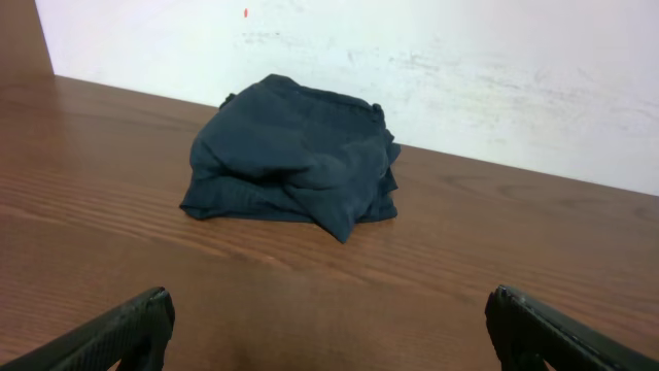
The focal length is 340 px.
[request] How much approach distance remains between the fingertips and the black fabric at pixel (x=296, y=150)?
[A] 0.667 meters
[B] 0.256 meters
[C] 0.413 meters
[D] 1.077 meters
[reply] [B] 0.256 meters
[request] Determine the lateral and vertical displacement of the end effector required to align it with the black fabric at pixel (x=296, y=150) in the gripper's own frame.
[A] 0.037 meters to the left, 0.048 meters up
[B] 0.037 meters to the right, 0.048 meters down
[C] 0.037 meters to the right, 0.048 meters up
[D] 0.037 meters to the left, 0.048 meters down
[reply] [D] 0.037 meters to the left, 0.048 meters down
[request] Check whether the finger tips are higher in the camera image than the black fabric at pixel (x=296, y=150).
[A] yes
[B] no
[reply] [B] no
